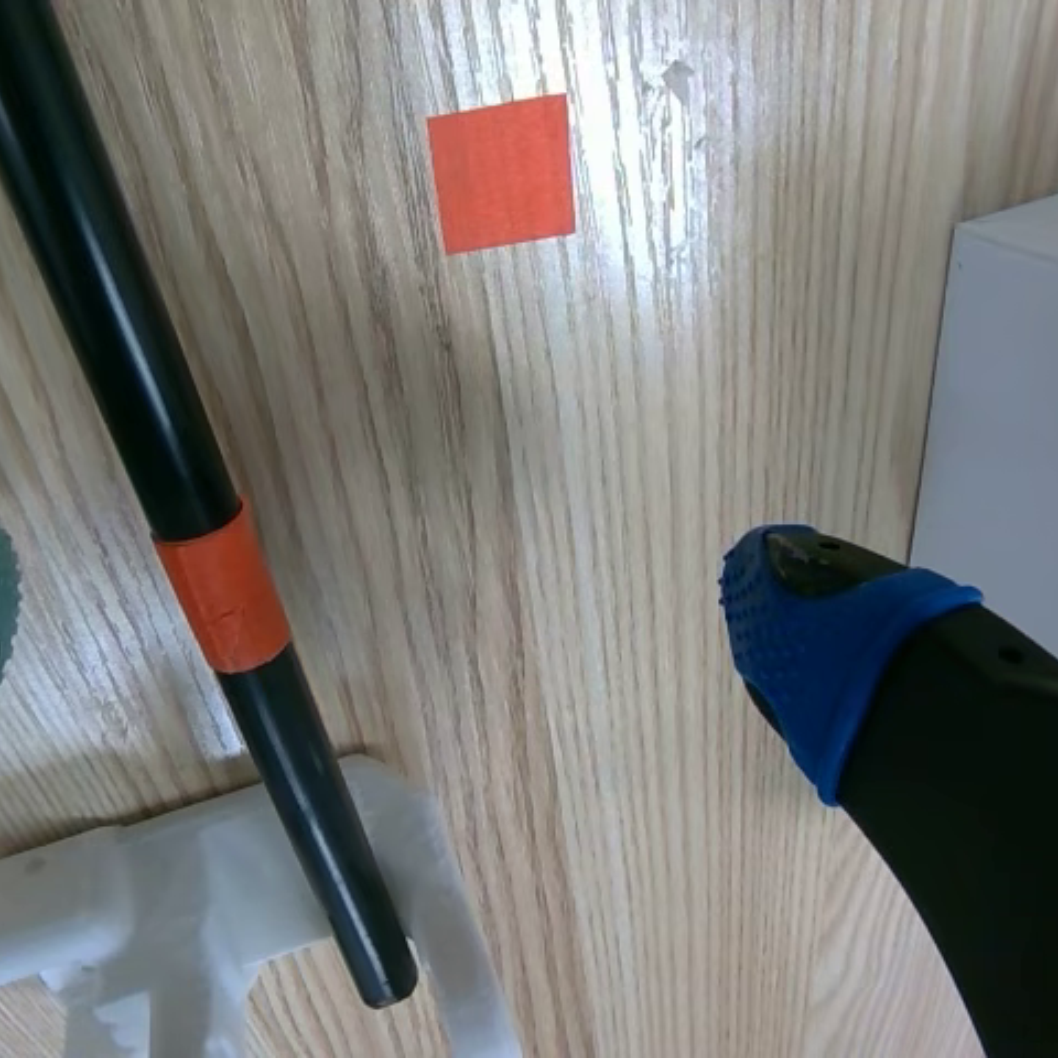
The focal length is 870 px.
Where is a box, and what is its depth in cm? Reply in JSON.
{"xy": [1041, 375], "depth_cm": 13.1}
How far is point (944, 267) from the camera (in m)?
0.149
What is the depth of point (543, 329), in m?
0.137
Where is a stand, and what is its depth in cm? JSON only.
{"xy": [150, 929], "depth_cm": 14.7}
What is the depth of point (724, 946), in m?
0.259
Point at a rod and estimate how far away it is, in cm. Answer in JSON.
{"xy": [106, 331], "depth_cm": 9.9}
